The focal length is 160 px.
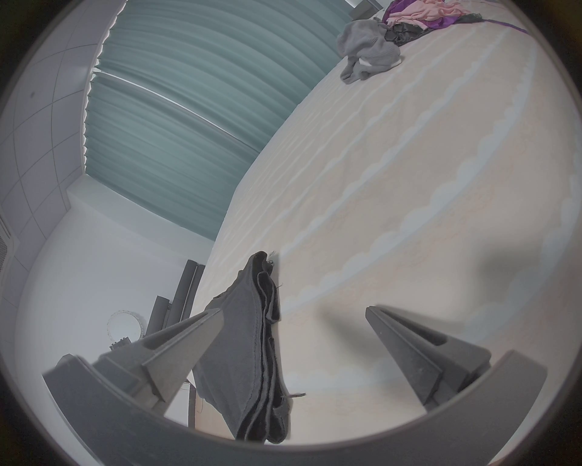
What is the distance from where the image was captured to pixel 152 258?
6.199 ft

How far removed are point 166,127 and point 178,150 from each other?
28.0 centimetres

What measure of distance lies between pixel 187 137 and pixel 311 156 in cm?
171.5

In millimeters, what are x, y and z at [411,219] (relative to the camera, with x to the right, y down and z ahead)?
(84, -10, 93)

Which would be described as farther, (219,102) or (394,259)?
(219,102)

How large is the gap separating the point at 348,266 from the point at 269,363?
124mm

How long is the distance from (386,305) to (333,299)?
4.3cm

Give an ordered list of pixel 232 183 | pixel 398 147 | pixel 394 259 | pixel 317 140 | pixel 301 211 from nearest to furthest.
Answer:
1. pixel 394 259
2. pixel 398 147
3. pixel 301 211
4. pixel 317 140
5. pixel 232 183

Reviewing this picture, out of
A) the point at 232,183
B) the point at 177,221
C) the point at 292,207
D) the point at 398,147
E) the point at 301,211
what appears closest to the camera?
the point at 398,147

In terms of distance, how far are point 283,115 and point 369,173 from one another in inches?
59.24

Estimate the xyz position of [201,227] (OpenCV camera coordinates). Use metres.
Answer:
(-1.375, -0.096, 2.209)

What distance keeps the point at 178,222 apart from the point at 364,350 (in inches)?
106.02

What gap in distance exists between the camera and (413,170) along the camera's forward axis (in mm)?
103

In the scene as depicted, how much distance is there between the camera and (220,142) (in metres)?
1.38

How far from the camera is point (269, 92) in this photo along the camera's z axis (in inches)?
42.54

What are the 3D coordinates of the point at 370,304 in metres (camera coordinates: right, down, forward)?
(0.053, 0.047, 0.093)

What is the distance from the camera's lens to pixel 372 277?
10.1cm

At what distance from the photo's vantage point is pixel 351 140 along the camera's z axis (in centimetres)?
19.5

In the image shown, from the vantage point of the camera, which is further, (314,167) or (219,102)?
(219,102)

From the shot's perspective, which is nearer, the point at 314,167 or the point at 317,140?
the point at 314,167

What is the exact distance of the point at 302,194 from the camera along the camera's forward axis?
0.24 metres

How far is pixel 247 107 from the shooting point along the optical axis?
3.816ft

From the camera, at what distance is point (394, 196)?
0.365ft
